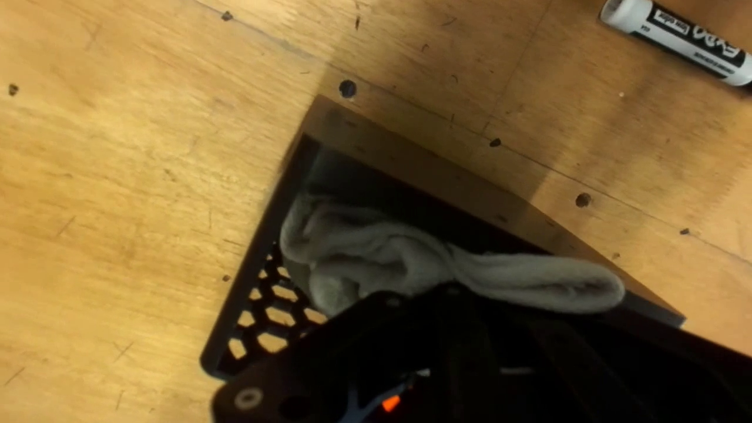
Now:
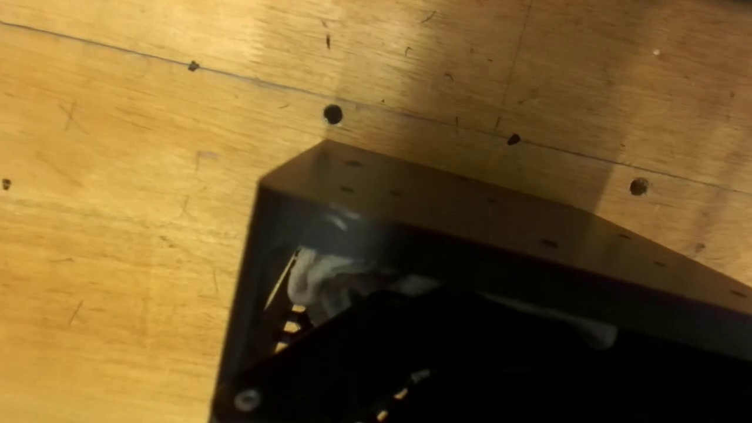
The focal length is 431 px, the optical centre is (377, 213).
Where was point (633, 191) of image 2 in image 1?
[577, 203]
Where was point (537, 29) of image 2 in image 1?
[535, 53]
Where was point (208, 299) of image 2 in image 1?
[200, 234]
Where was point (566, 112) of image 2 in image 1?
[541, 128]
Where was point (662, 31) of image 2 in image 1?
[630, 78]
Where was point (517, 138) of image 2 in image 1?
[498, 142]
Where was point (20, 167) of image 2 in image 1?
[31, 76]
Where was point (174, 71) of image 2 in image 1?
[207, 17]
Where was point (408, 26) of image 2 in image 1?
[429, 26]
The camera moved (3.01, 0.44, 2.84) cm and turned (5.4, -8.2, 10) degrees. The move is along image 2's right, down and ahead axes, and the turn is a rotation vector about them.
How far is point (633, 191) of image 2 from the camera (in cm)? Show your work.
Match in image 1: (577, 203)
Lens distortion: small
With the camera's turn undone = (577, 203) rotated by (-5.4, 8.2, -10) degrees = (656, 201)
Parallax in x = 656 - 633 = 23 px
Pixels from centre = 656 - 377 = 279 px
Depth = (focal length * move right - pixels from centre * move ahead) / parallax = (431 * 3.01 - 279 * 2.84) / 23 = (1297.31 - 792.36) / 23 = 504.95 / 23 = 22.0 cm
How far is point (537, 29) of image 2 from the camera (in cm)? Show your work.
Match in image 1: (535, 53)
Lens distortion: small
With the camera's turn undone = (535, 53) rotated by (-5.4, 8.2, -10) degrees = (574, 59)
Parallax in x = 574 - 537 = 37 px
Pixels from centre = 574 - 377 = 197 px
Depth = (focal length * move right - pixels from centre * move ahead) / parallax = (431 * 3.01 - 197 * 2.84) / 37 = (1297.31 - 559.48) / 37 = 737.83 / 37 = 19.9 cm
